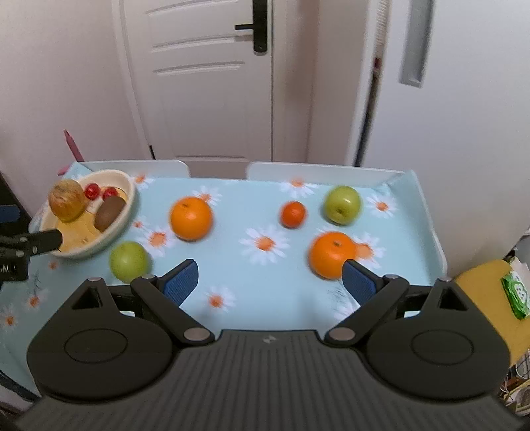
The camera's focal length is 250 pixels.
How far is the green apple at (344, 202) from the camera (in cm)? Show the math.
Actual size: about 5.5 cm
Endpoints: (328, 218), (356, 191)
Size in pixels = sqrt((356 - 328)^2 + (218 - 191)^2) = 39 px
Depth = focal length * actual size / size in pixels = 250 * 5.5 / 39 = 35.3 cm
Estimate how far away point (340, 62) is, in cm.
48.4
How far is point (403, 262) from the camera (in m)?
0.298
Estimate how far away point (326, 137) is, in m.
0.724
